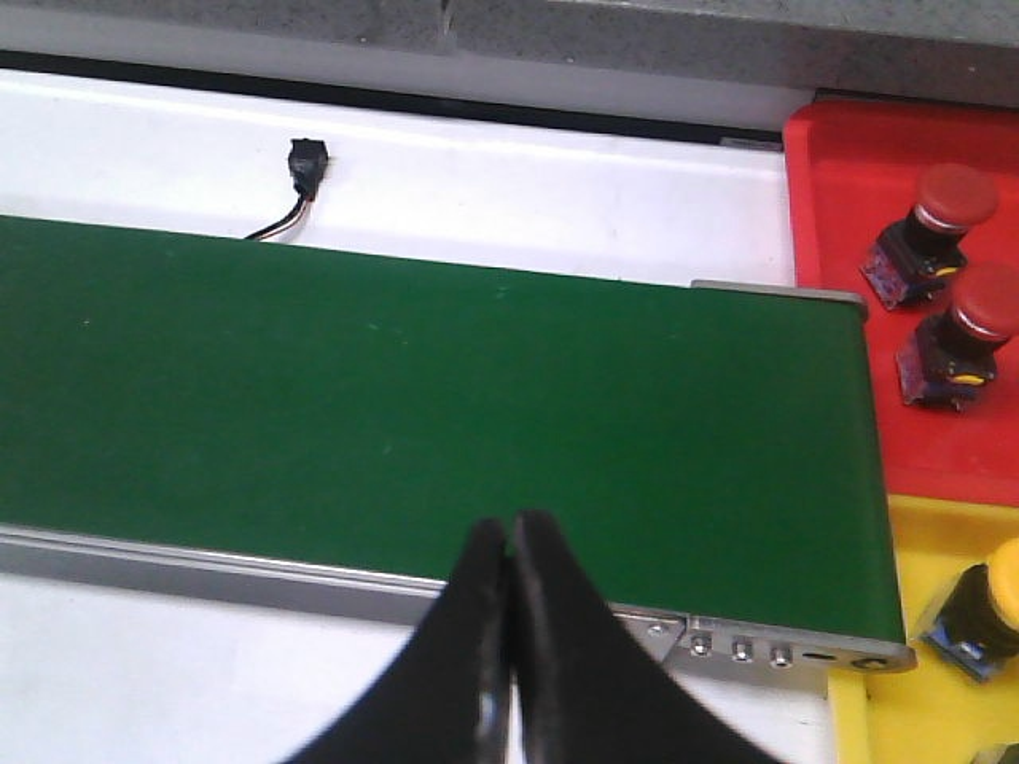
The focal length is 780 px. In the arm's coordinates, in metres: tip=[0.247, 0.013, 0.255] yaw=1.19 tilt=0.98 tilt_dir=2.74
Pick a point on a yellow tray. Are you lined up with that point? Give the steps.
Yellow tray: at (919, 701)
Going straight down, the gripper lands: below the image
Gap right in the image ~ 0.173 m
Gap up in the image ~ 0.034 m
Image right, in the arm's axes = (cos(yaw), sin(yaw)) = (cos(1.19), sin(1.19)) = (0.372, 0.928)
Image up, in the arm's axes = (-sin(yaw), cos(yaw)) = (-0.928, 0.372)
Move = gap right * image right + gap up * image up = 0.173 * (0.372, 0.928) + 0.034 * (-0.928, 0.372) = (0.033, 0.173) m
Target = tip + move = (0.247, 0.013) + (0.033, 0.173) = (0.280, 0.186) m
Length of the move = sqrt(0.033**2 + 0.173**2) = 0.176 m
Lined up (within 0.02 m)? 0.176 >= 0.02, so no
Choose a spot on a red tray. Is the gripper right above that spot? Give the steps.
Red tray: at (827, 191)
Going straight down, the gripper lands: below the image
Gap right in the image ~ 0.198 m
Gap up in the image ~ 0.321 m
Image right, in the arm's axes = (cos(yaw), sin(yaw)) = (cos(1.19), sin(1.19)) = (0.372, 0.928)
Image up, in the arm's axes = (-sin(yaw), cos(yaw)) = (-0.928, 0.372)
Move = gap right * image right + gap up * image up = 0.198 * (0.372, 0.928) + 0.321 * (-0.928, 0.372) = (-0.224, 0.303) m
Target = tip + move = (0.247, 0.013) + (-0.224, 0.303) = (0.023, 0.316) m
Length of the move = sqrt((-0.224)**2 + 0.303**2) = 0.377 m
Lined up (within 0.02 m)? 0.377 >= 0.02, so no
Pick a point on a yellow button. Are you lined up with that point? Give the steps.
Yellow button: at (986, 599)
Going straight down, the gripper lands: below the image
Gap right in the image ~ 0.182 m
Gap up in the image ~ 0.059 m
Image right, in the arm's axes = (cos(yaw), sin(yaw)) = (cos(1.19), sin(1.19)) = (0.372, 0.928)
Image up, in the arm's axes = (-sin(yaw), cos(yaw)) = (-0.928, 0.372)
Move = gap right * image right + gap up * image up = 0.182 * (0.372, 0.928) + 0.059 * (-0.928, 0.372) = (0.013, 0.191) m
Target = tip + move = (0.247, 0.013) + (0.013, 0.191) = (0.260, 0.204) m
Length of the move = sqrt(0.013**2 + 0.191**2) = 0.191 m
Lined up (within 0.02 m)? 0.191 >= 0.02, so no
